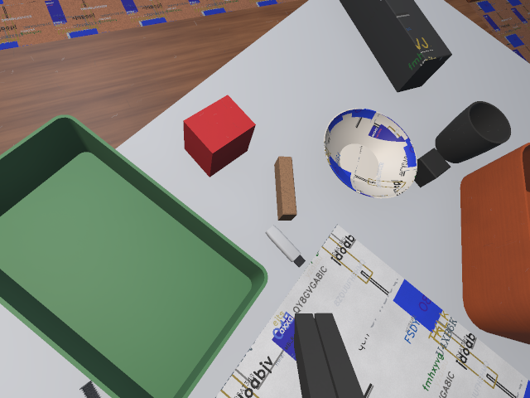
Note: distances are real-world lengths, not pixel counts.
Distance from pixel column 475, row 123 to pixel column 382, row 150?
approx. 109 mm
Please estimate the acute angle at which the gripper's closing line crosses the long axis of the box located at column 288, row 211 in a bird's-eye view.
approx. 88 deg
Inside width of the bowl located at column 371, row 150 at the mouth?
approx. 90 mm
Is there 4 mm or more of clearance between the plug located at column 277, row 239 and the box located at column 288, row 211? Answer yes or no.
yes
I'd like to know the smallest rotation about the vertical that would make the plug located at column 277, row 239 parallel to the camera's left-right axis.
approx. 46 deg
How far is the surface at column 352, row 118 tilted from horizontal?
approx. 46 deg
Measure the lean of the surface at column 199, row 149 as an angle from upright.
approx. 0 deg
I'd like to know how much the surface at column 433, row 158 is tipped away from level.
approx. 0 deg
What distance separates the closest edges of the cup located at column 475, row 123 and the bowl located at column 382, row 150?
approx. 49 mm
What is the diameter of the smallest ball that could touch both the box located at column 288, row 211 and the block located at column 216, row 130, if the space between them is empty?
approx. 28 mm
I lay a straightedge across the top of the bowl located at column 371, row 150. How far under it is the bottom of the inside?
approx. 23 mm
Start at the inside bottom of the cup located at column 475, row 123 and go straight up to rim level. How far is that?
approx. 47 mm
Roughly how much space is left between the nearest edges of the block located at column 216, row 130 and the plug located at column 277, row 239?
approx. 67 mm
